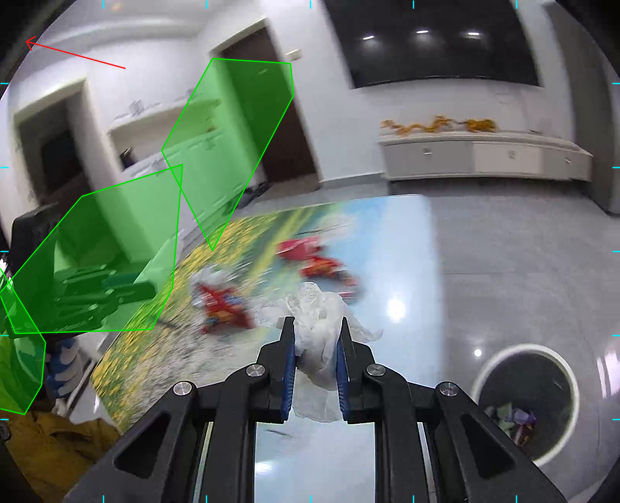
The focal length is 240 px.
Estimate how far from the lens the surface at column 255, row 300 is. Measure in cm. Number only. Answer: 34.6
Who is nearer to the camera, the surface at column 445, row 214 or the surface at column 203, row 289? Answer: surface at column 203, row 289
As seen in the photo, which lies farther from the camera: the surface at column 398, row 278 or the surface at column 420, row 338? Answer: surface at column 398, row 278
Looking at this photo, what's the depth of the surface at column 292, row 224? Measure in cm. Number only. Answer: 52.1
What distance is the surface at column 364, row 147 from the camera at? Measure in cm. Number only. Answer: 174.6
